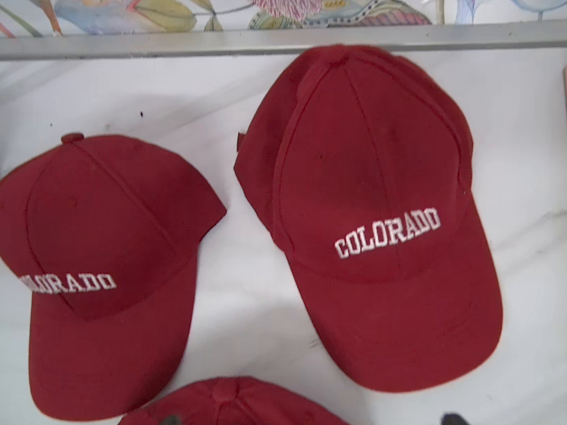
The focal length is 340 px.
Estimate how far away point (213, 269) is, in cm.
31.8
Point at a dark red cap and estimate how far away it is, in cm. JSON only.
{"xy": [354, 166], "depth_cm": 22.4}
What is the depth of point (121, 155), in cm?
25.3
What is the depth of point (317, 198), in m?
0.24
